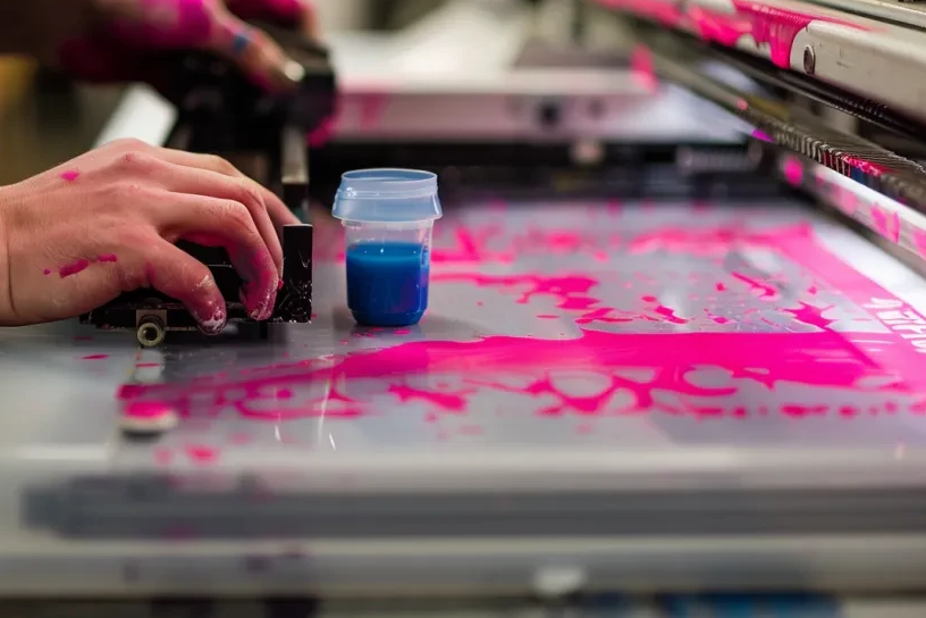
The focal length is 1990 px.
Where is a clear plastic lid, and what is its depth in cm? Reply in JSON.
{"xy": [387, 195], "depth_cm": 99.0}
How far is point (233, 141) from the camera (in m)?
1.279
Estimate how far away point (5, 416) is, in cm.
87.4
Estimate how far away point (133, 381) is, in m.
0.912
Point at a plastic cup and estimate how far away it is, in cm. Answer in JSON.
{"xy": [388, 242], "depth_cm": 99.5}
